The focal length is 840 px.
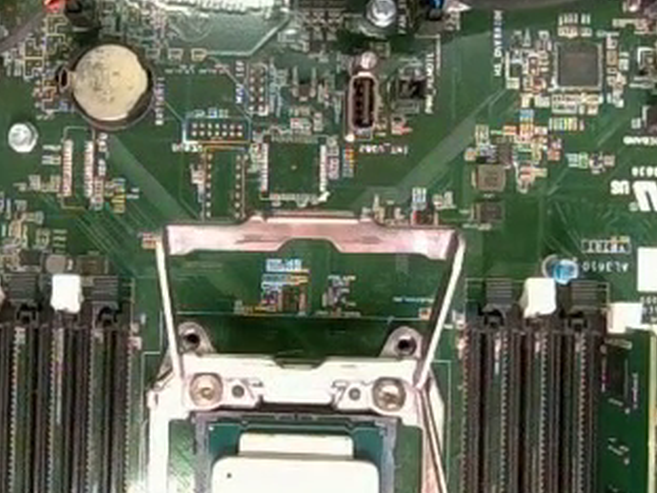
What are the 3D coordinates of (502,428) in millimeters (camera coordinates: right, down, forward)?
(44, 47, 220)

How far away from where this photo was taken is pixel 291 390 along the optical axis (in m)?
0.212

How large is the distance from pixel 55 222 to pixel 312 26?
8.5cm

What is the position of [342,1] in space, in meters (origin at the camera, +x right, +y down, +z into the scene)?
(0.003, -0.063, 0.216)

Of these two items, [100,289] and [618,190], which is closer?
[100,289]

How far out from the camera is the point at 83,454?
0.694 feet

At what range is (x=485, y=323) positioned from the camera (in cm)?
21.4

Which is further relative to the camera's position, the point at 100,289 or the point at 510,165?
the point at 510,165

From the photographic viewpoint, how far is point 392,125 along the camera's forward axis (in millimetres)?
222

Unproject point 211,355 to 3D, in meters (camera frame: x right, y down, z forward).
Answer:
(-0.030, 0.028, 0.213)

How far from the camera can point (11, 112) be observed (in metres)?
0.214

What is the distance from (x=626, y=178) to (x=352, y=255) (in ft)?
0.244

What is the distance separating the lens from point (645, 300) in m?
0.226

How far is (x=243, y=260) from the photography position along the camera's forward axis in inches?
8.56

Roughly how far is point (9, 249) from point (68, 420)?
4.7cm

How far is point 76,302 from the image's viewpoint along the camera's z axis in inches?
7.86

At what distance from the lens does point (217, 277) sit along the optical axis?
8.55 inches

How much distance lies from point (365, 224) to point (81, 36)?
0.090 meters

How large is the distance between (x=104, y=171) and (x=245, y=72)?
0.046 metres

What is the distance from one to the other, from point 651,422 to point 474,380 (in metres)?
0.044
